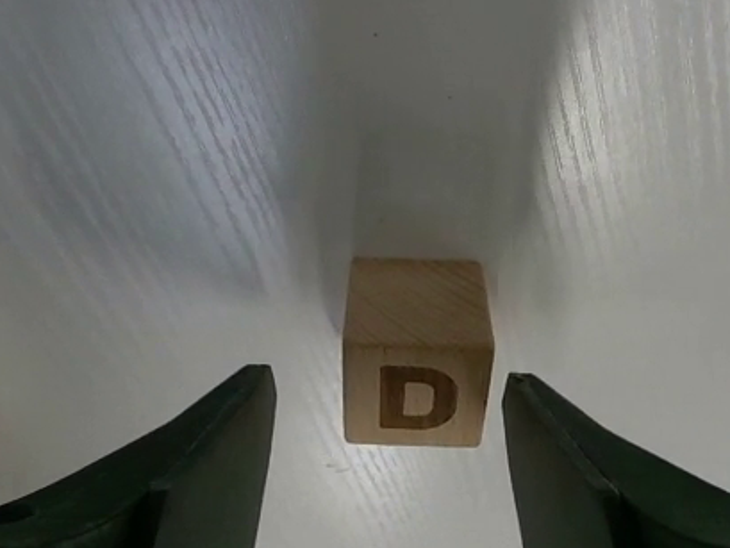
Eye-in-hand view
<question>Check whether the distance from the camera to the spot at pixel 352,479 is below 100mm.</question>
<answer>No.</answer>
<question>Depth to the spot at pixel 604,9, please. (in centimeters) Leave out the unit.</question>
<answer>12.3</answer>
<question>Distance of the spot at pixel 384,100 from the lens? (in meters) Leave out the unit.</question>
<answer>0.135</answer>
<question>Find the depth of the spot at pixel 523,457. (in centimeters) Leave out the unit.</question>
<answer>12.3</answer>
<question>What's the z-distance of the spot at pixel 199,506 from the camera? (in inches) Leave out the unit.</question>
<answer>3.7</answer>
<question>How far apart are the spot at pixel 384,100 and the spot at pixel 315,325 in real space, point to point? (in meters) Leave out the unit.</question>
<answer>0.059</answer>
